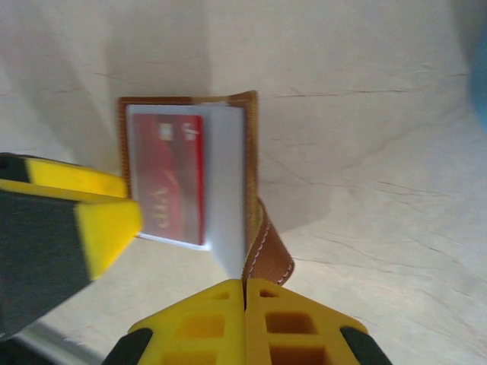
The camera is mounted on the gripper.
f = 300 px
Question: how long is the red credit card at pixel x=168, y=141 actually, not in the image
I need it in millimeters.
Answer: It's about 85 millimeters long.

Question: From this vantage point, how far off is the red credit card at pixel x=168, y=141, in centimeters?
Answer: The red credit card at pixel x=168, y=141 sits about 19.8 centimeters away.

